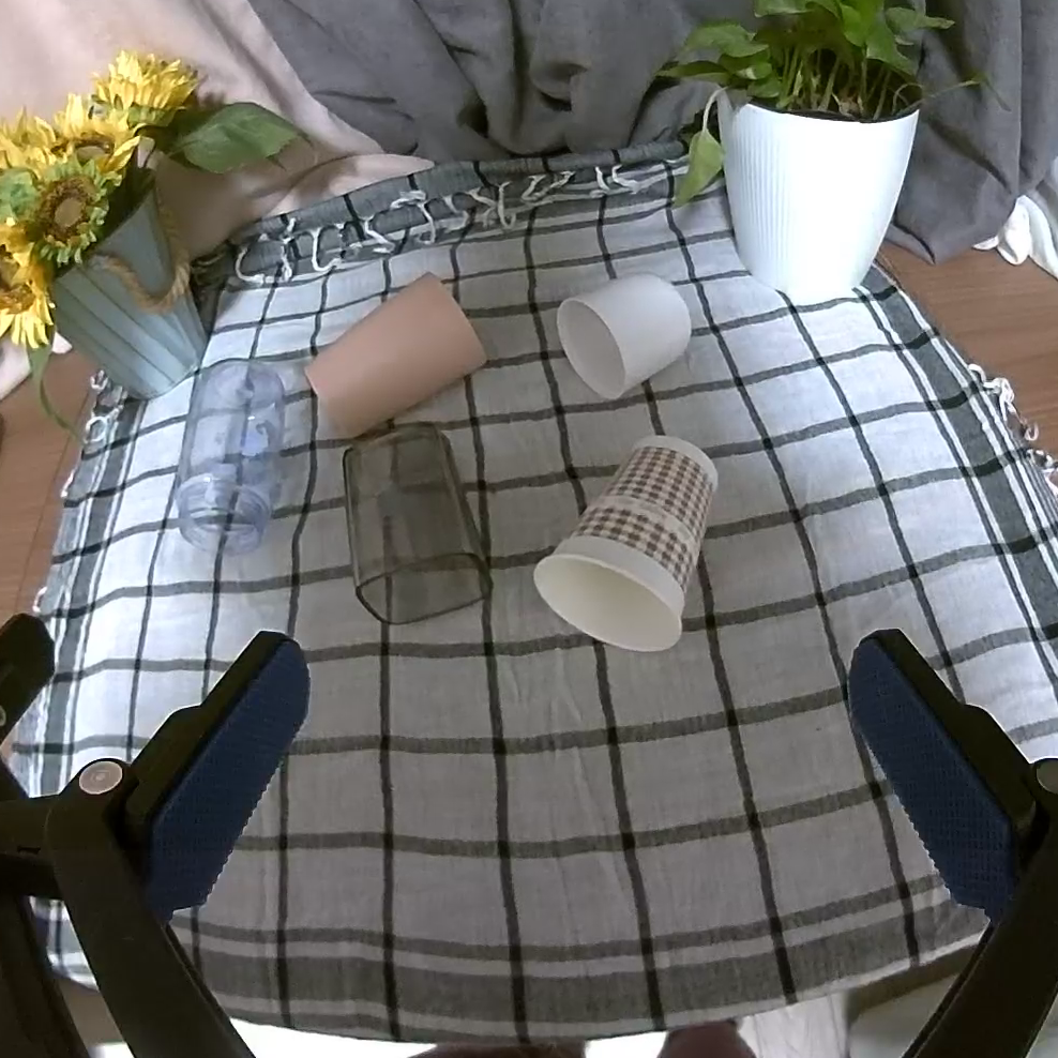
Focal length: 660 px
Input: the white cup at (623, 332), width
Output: 8.6 cm
